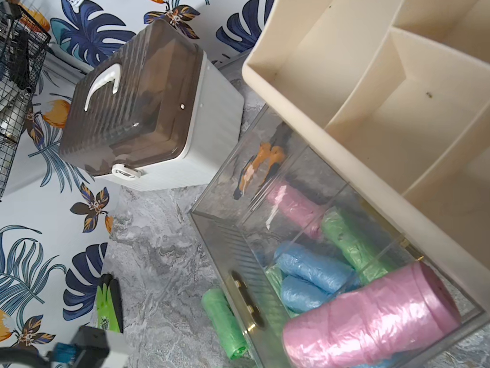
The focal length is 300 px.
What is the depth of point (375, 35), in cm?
17.9
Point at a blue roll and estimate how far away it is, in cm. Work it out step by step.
Position in the image: (322, 271)
Edges: (277, 250), (345, 282)
Size in pixels = sqrt((345 - 277)^2 + (282 - 250)^2) = 75 px
Physical size ≈ 9.7 cm
Depth = focal length * physical size / size in pixels = 300 * 9.7 / 75 = 38.8 cm
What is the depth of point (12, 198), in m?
0.715
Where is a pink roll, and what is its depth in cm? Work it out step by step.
Position in the image: (399, 313)
Edges: (291, 361), (447, 291)
Size in pixels = sqrt((447 - 291)^2 + (361 - 291)^2) = 171 px
Physical size ≈ 9.7 cm
Depth = focal length * physical size / size in pixels = 300 * 9.7 / 171 = 17.0 cm
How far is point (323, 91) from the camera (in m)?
0.193
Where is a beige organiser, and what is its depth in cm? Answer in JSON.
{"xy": [461, 79], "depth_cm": 12.1}
